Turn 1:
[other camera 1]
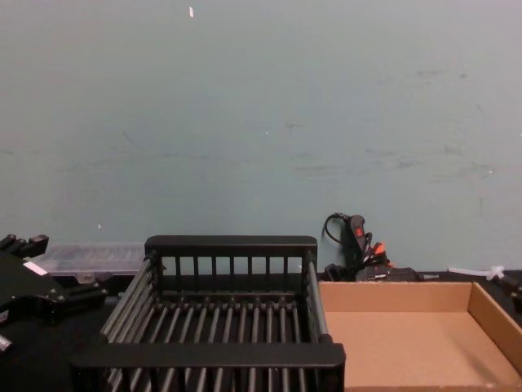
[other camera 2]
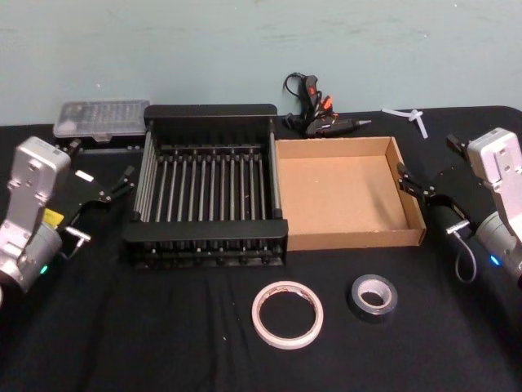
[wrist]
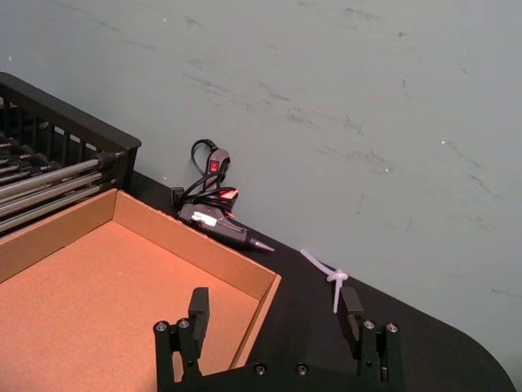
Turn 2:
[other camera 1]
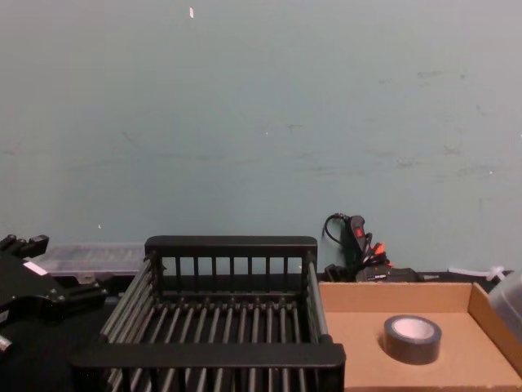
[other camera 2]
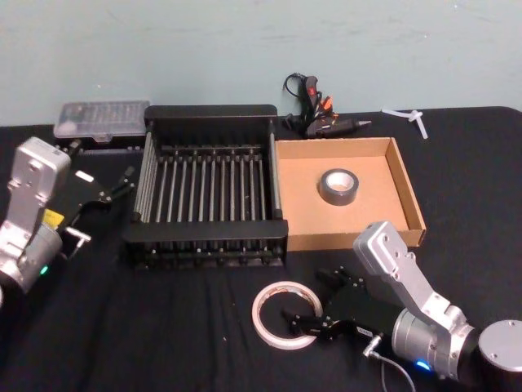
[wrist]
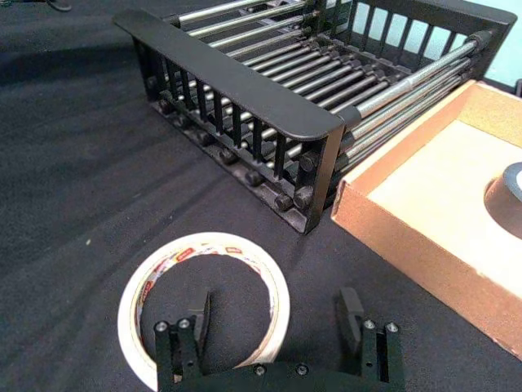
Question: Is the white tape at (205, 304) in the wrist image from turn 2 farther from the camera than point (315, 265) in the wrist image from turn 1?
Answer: no

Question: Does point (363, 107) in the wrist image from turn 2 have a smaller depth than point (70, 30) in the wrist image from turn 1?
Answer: yes

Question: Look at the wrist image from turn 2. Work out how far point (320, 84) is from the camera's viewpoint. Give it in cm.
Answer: 34.3 cm

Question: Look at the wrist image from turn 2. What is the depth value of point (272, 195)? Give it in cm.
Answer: 23.9 cm

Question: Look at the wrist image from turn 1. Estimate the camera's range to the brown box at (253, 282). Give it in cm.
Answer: 33.1 cm

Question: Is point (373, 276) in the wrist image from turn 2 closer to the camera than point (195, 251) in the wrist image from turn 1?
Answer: yes

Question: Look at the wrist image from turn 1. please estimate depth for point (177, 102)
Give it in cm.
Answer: 41.7 cm

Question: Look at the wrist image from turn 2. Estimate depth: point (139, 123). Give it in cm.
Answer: 30.6 cm

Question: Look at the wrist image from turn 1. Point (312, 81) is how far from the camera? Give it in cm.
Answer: 35.8 cm

